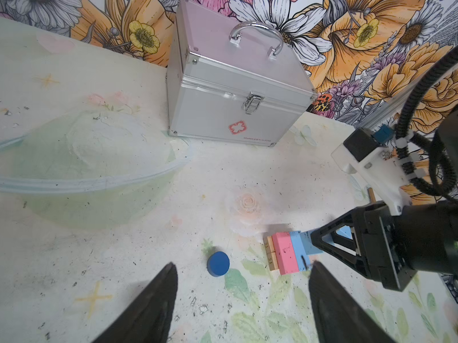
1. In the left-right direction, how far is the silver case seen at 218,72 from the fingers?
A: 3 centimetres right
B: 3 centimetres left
B: 3 centimetres left
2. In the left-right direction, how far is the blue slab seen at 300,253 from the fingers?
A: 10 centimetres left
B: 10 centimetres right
B: 10 centimetres right
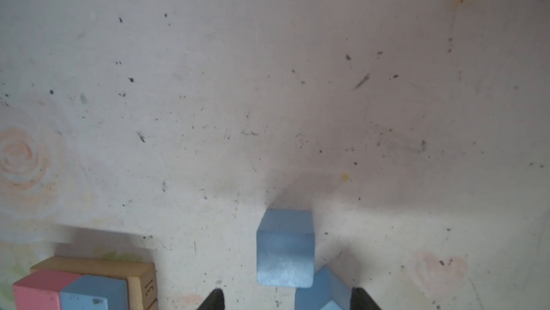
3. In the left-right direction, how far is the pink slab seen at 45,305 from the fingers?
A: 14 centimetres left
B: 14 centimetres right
A: 14 centimetres left
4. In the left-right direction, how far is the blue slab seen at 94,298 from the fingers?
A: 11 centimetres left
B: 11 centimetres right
A: 11 centimetres left
